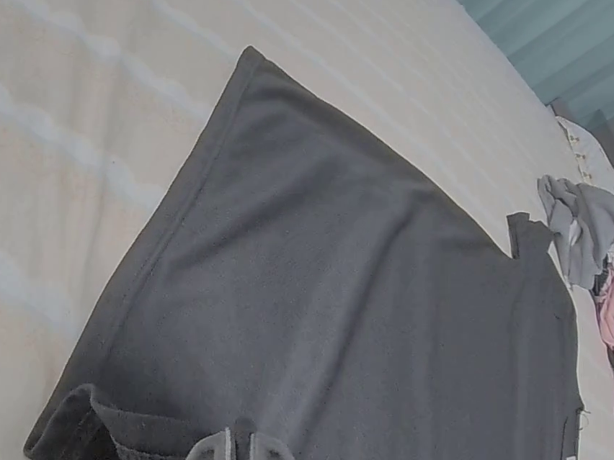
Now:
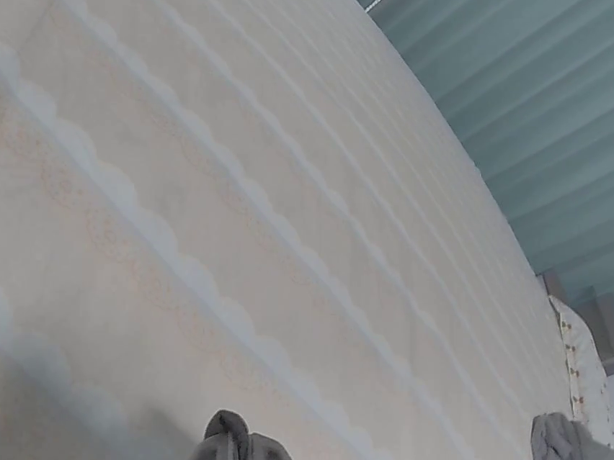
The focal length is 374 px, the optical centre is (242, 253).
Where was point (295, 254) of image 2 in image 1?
[317, 18]
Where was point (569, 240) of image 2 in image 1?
[569, 67]
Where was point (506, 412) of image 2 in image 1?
[506, 159]
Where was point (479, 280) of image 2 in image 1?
[466, 71]
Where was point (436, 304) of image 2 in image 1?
[424, 67]
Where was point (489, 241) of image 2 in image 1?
[478, 53]
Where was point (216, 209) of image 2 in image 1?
out of view
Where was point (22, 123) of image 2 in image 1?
out of view
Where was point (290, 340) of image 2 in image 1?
[325, 51]
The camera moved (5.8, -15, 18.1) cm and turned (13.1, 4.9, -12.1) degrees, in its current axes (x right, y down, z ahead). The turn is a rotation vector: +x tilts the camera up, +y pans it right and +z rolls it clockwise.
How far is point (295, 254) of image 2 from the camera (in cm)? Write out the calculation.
Same point in image 1: (317, 18)
Lens distortion: too large to triangulate
Depth ≈ 23.9 cm
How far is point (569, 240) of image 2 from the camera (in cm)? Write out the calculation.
Same point in image 1: (569, 67)
Lens distortion: too large to triangulate
Depth ≈ 121.2 cm
